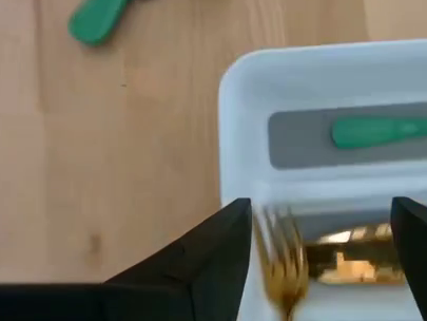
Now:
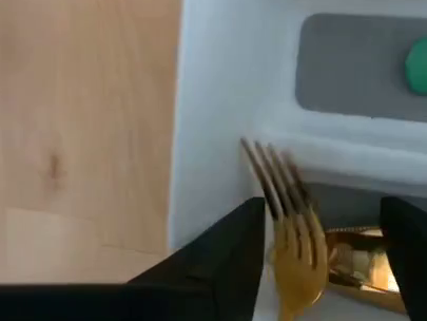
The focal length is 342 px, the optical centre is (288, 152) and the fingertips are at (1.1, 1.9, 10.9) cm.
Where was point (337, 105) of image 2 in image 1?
[297, 163]
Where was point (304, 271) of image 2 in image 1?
[290, 283]
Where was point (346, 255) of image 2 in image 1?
[321, 254]
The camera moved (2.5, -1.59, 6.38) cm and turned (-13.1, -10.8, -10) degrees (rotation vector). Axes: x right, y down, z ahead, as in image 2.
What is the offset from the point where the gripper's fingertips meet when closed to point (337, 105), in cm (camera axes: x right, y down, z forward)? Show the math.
In image 1: (297, 163)
Lens distortion: small
With the camera's turn undone = (297, 163) rotated by (13.1, 10.8, 10) degrees = (368, 91)
Parallax in x = 368 - 337 = 31 px
Pixels from centre = 368 - 288 = 80 px
Depth = (focal length * move right - pixels from centre * move ahead) / parallax = (342 * 2.5 - 80 * 6.38) / 31 = (855 - 510.4) / 31 = 344.6 / 31 = 11.1 cm
Right of the camera = (x - centre x) * depth / focal length = (337 - 288) * 11.1 / 342 = 1.6 cm
Down from the camera = (y - centre y) * depth / focal length = (105 - 152) * 11.1 / 342 = -1.5 cm
From the fingertips = (right, down, depth) - fingertips = (1.6, -1.5, 11.1) - (1.1, 1.9, 10.9) = (0.5, -3.4, 0.2) cm
Between the fingers? no
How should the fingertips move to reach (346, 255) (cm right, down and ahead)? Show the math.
In image 1: (321, 254)
Lens distortion: small
With the camera's turn undone = (321, 254) rotated by (13.1, 10.8, 10) degrees = (374, 185)
Parallax in y = 185 - 255 = -70 px
Pixels from centre = 185 - 152 = 33 px
Depth = (focal length * move down - pixels from centre * move ahead) / parallax = (342 * (-1.59) - 33 * 6.38) / (-70) = (-543.78 - 210.54) / (-70) = -754.32 / (-70) = 10.8 cm
Right of the camera = (x - centre x) * depth / focal length = (346 - 288) * 10.8 / 342 = 1.8 cm
Down from the camera = (y - centre y) * depth / focal length = (255 - 152) * 10.8 / 342 = 3.3 cm
From the fingertips = (right, down, depth) - fingertips = (1.8, 3.3, 10.8) - (1.1, 1.9, 10.9) = (0.7, 1.4, -0.1) cm
Between the fingers? maybe
